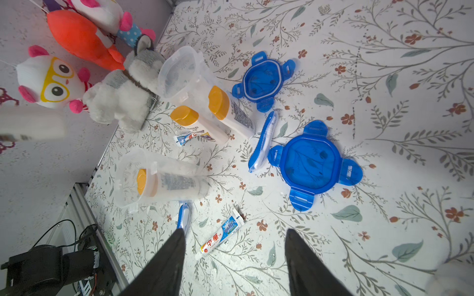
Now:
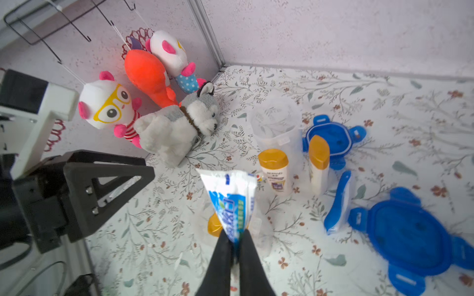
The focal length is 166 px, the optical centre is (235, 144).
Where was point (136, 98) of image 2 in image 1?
[81, 69]
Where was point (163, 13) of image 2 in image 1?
out of view
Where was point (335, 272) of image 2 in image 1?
[254, 200]
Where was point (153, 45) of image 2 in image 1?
[73, 1]
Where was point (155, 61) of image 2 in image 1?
[79, 21]
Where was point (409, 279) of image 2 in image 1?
[303, 198]
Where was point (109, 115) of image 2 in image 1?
[55, 93]
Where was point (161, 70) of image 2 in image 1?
[91, 32]
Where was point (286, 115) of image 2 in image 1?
[189, 67]
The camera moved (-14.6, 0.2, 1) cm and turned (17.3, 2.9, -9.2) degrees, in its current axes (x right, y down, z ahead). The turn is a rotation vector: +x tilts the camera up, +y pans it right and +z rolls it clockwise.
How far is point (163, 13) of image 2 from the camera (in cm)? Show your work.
Same point in image 1: out of view, so can't triangulate
Depth ≈ 53.8 cm
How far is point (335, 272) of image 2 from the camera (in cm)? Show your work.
Same point in image 1: (254, 200)
Lens distortion: small, but non-square pixels can throw off triangulation
Depth ≈ 23.7 cm
